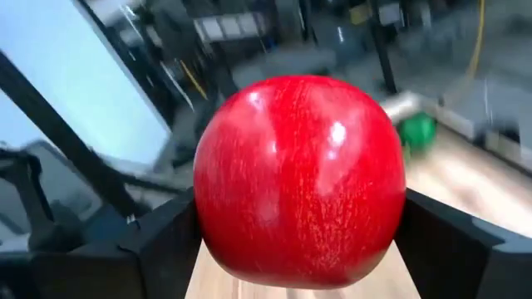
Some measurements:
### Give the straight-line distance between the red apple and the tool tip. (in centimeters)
3.7

